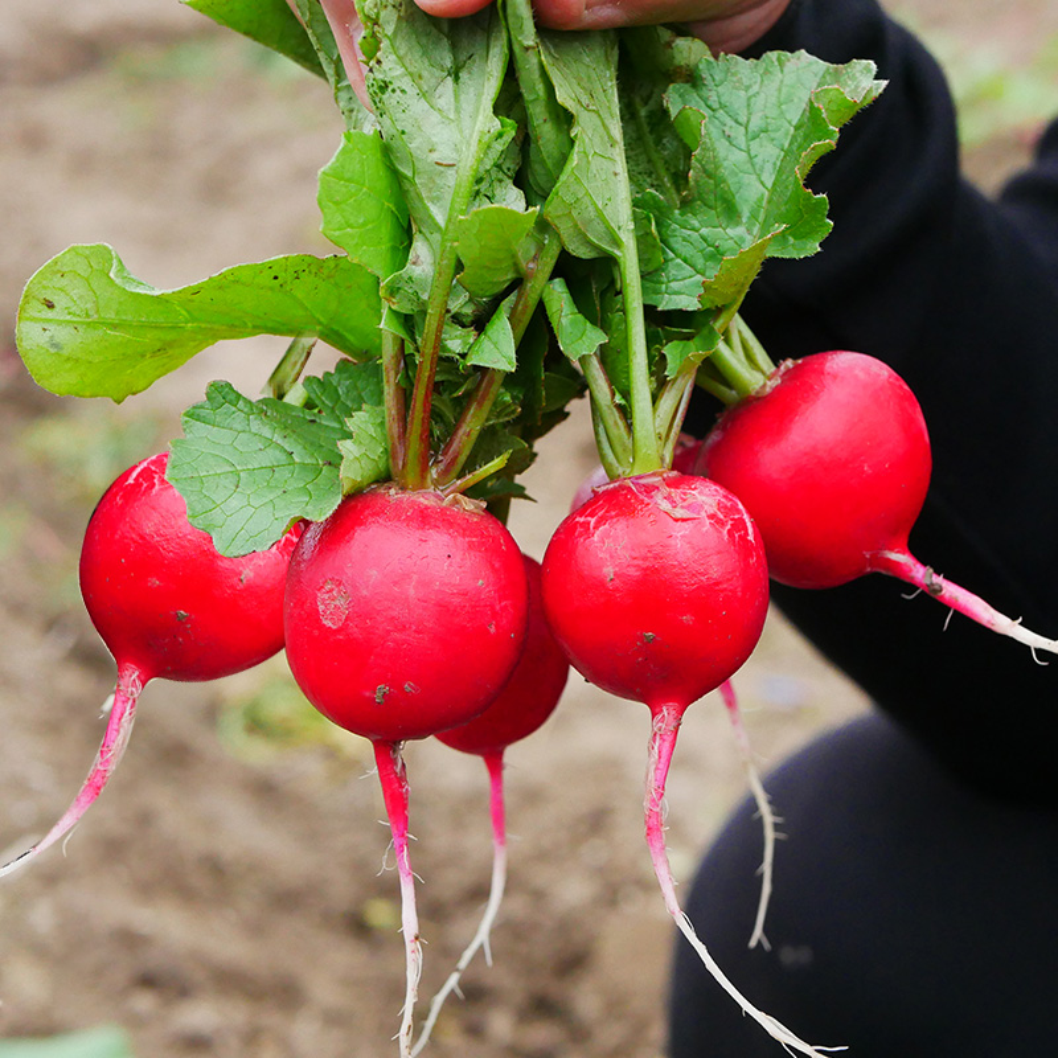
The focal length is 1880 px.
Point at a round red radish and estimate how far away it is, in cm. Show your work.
Pixel: (405, 612)
Edge pixels: (341, 726), (466, 501)
Size in the image = √((466 - 341)² + (726 - 501)²) = 257 px
Physical size ≈ 4.1 cm
Distance from the camera = focal length · physical size / size in the image = 1880 · 4.1 / 257 = 30.0 cm
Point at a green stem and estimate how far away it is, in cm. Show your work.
Pixel: (495, 376)
Edge pixels: (442, 484), (556, 233)
Size in the image = √((556 - 442)² + (484 - 233)²) = 276 px
Physical size ≈ 4.5 cm
Distance from the camera = focal length · physical size / size in the image = 1880 · 4.5 / 276 = 30.7 cm
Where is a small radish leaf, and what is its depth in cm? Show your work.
Pixel: (183, 322)
Edge pixels: (16, 332), (376, 298)
Size in the image = √((376 - 16)² + (332 - 298)²) = 362 px
Physical size ≈ 5.9 cm
Distance from the camera = focal length · physical size / size in the image = 1880 · 5.9 / 362 = 30.6 cm
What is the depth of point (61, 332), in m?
0.31
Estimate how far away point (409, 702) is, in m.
0.30
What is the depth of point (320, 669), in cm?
30.5
